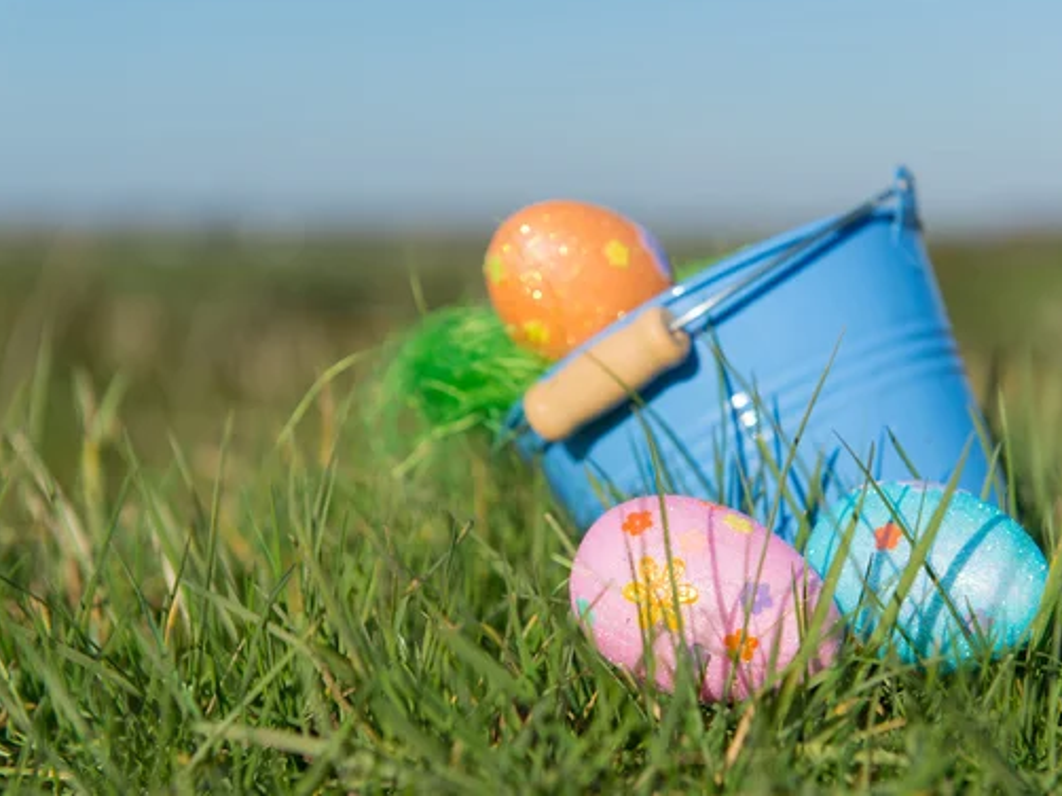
Any idea how wide the orange easter egg near (570, 274) is (cm)? Digits only.
5
What is the longest dimension of the easter egg near (697, 598) (cm)? Digits only.
6
What length does the wooden handle grip near (606, 375) have (cm)? Digits only.
4
Does the width of the easter egg near (697, 598) exceed 2 centimetres?
Yes.
Width across the blue easter egg near (955, 564), please. Give it in cm. Digits only.
4
what length is the bucket rim near (707, 280)
Give it in cm. Digits only.
12
How far back from the lens is the wooden handle grip near (606, 375) (cm)? Digits only.
47
